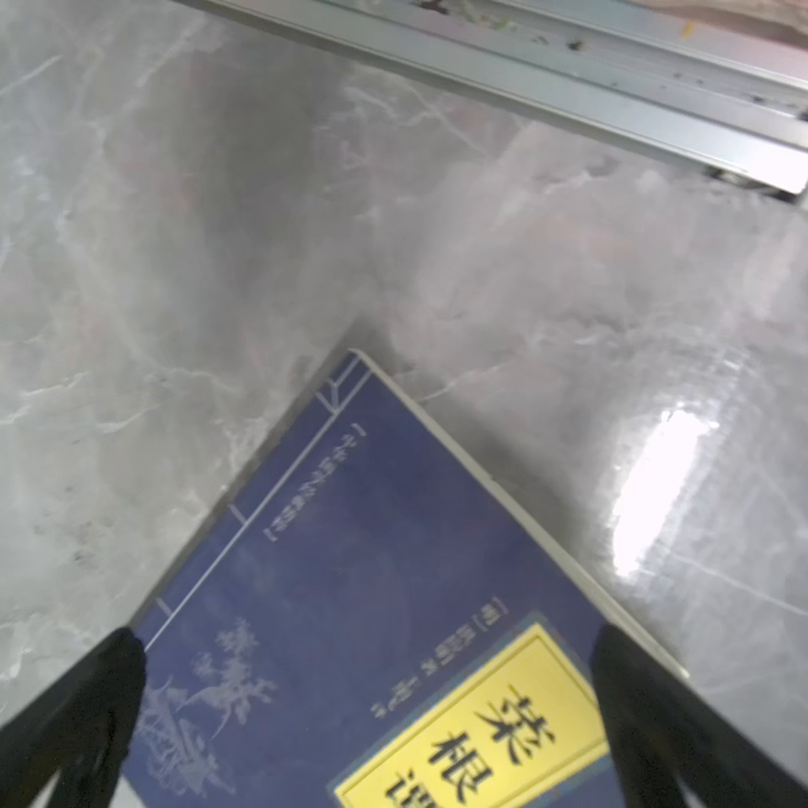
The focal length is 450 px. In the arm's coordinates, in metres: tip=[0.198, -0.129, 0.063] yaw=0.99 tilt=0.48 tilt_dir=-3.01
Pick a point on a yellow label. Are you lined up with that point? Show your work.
Yellow label: at (541, 725)
Going straight down, the gripper lands at: (400, 559)
Gap right in the image ≈ 0.035 m
Gap up in the image ≈ -0.004 m
Image right, in the arm's axes = (cos(yaw), sin(yaw)) = (cos(0.99), sin(0.99)) = (0.549, 0.836)
Image up, in the arm's axes = (-sin(yaw), cos(yaw)) = (-0.836, 0.549)
Move = gap right × image right + gap up × image up = 0.035 × (0.549, 0.836) + (-0.004) × (-0.836, 0.549) = (0.023, 0.027) m
New position = tip + move = (0.198, -0.129) + (0.023, 0.027) = (0.221, -0.102) m
Length of the move = √(0.023² + 0.027²) = 0.035 m
Lined up (within 0.02 m)? 0.035 ≥ 0.02, so no
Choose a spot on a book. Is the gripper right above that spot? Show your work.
Book: at (370, 627)
Going straight down, the gripper lands at: (400, 559)
Gap right in the image ≈ -0.010 m
Gap up in the image ≈ -0.022 m
Image right, in the arm's axes = (cos(yaw), sin(yaw)) = (cos(0.99), sin(0.99)) = (0.549, 0.836)
Image up, in the arm's axes = (-sin(yaw), cos(yaw)) = (-0.836, 0.549)
Move = gap right × image right + gap up × image up = -0.010 × (0.549, 0.836) + (-0.022) × (-0.836, 0.549) = (0.013, -0.020) m
New position = tip + move = (0.198, -0.129) + (0.013, -0.020) = (0.211, -0.149) m
Length of the move = √(0.013² + (-0.020)²) = 0.024 m
Lined up (within 0.02 m)? 0.024 ≥ 0.02, so no
